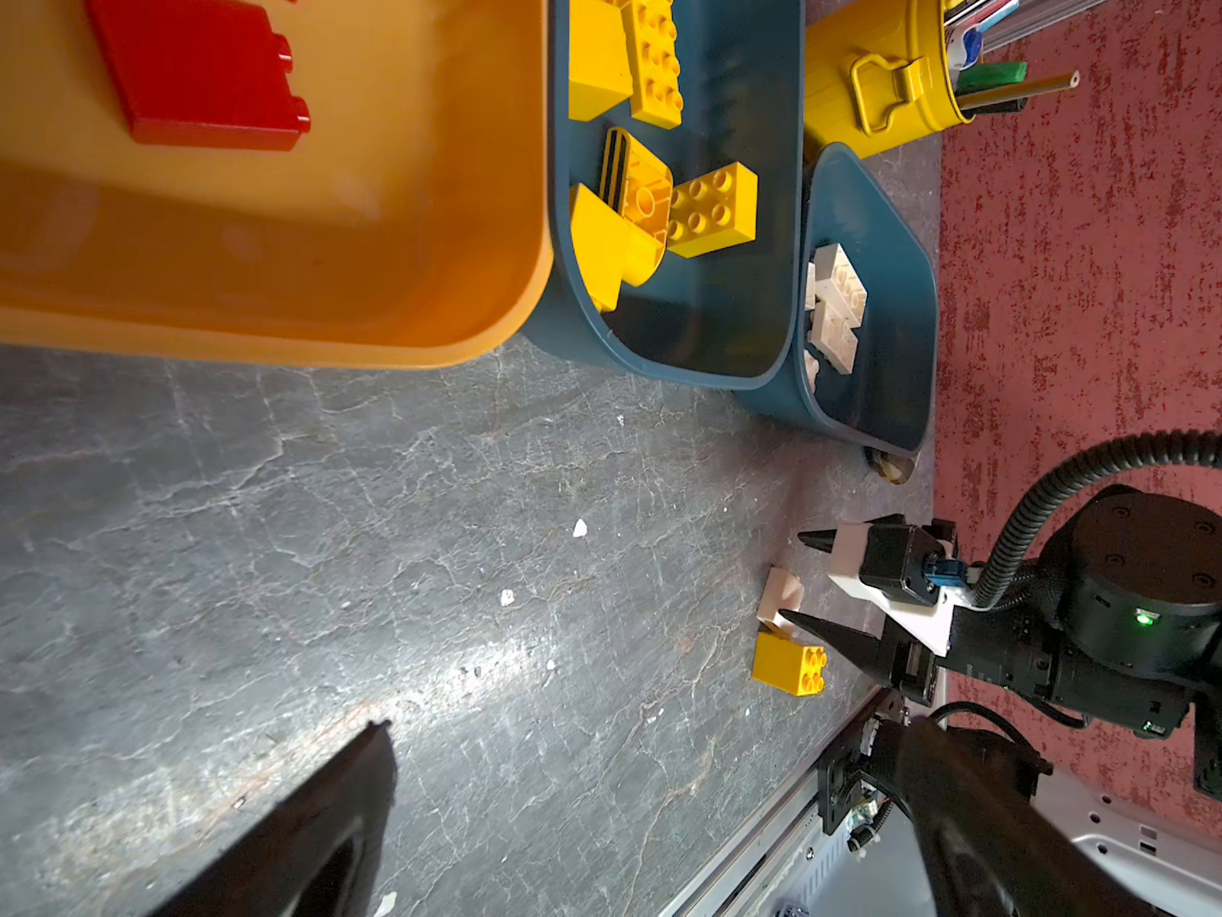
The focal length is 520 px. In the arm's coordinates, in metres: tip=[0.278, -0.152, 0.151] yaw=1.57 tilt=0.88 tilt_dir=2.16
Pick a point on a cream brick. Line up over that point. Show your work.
Cream brick: pixel (778, 594)
Where the gripper would land: (371, 593)
Offset right in the picture: about 0.277 m
Offset up in the picture: about -0.054 m
Picture right, in the arm's axes = (cos(yaw), sin(yaw)) = (cos(1.57), sin(1.57)) = (0.001, 1.000)
Picture up, in the arm's axes = (-sin(yaw), cos(yaw)) = (-1.000, 0.001)
Move = offset right * picture right + offset up * picture up = 0.277 * (0.001, 1.000) + (-0.054) * (-1.000, 0.001) = (0.054, 0.277) m
Goal = tip + move = (0.278, -0.152) + (0.054, 0.277) = (0.332, 0.125) m
Distance to move = sqrt(0.054^2 + 0.277^2) = 0.282 m
Already lined up (within 0.02 m)? 0.282 >= 0.02, so no
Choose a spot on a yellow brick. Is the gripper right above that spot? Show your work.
Yellow brick: pixel (790, 671)
Where the gripper would land: (371, 593)
Offset right in the picture: about 0.266 m
Offset up in the picture: about -0.100 m
Picture right, in the arm's axes = (cos(yaw), sin(yaw)) = (cos(1.57), sin(1.57)) = (0.001, 1.000)
Picture up, in the arm's axes = (-sin(yaw), cos(yaw)) = (-1.000, 0.001)
Move = offset right * picture right + offset up * picture up = 0.266 * (0.001, 1.000) + (-0.100) * (-1.000, 0.001) = (0.100, 0.266) m
Goal = tip + move = (0.278, -0.152) + (0.100, 0.266) = (0.378, 0.114) m
Distance to move = sqrt(0.100^2 + 0.266^2) = 0.284 m
Lined up (within 0.02 m)? 0.284 >= 0.02, so no
